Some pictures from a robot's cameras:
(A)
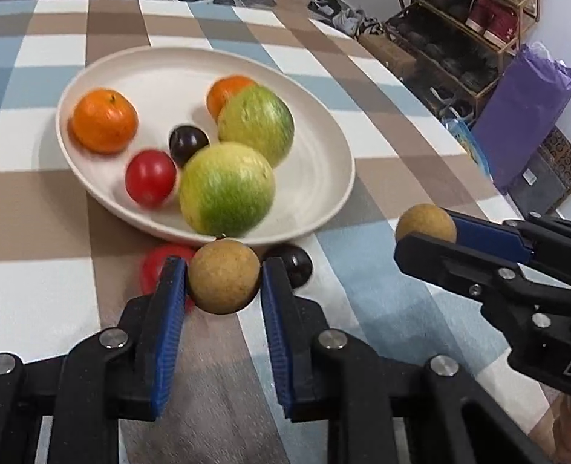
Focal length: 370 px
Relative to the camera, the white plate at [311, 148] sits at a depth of 13.2 in.
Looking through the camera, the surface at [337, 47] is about 21.9 in away.
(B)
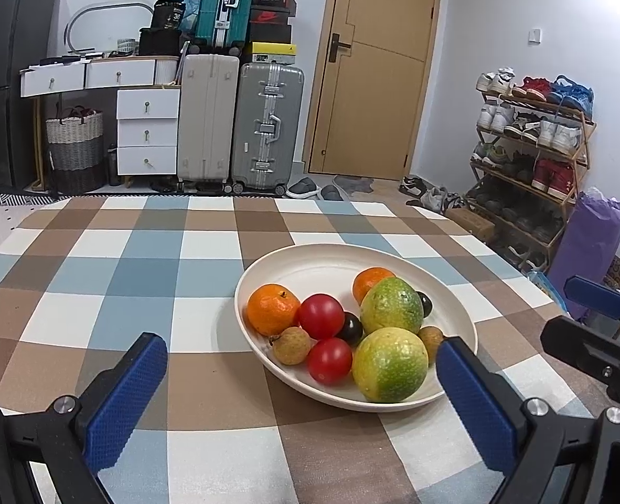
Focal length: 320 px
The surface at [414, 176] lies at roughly 116.4 in from the camera.
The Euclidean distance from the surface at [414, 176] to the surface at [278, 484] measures 122.1 in.
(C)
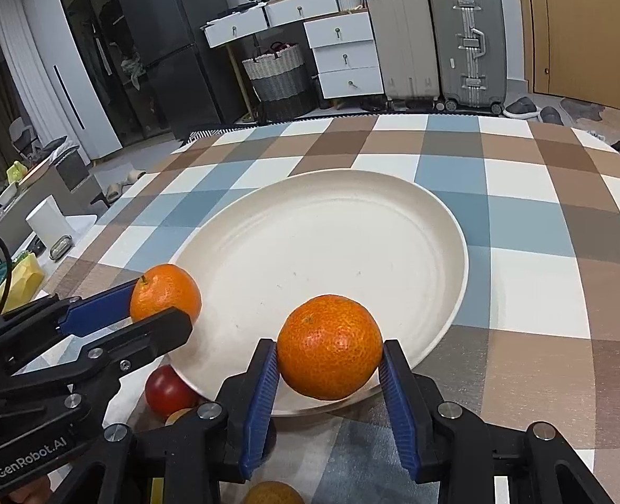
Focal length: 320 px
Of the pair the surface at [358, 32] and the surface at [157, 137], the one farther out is the surface at [157, 137].
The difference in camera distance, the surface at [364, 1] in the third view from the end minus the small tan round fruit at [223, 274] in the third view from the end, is 89.7 in.
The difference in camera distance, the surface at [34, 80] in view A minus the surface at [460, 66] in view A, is -55.2 in.
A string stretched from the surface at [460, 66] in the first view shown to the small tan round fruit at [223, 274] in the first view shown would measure 79.4 in.
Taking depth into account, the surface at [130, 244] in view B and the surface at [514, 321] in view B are 20.1 in apart.
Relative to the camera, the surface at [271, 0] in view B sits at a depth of 63.9 in.
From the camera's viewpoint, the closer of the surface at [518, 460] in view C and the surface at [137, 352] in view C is the surface at [518, 460] in view C.
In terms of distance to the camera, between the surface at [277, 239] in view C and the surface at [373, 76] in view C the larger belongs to the surface at [373, 76] in view C.
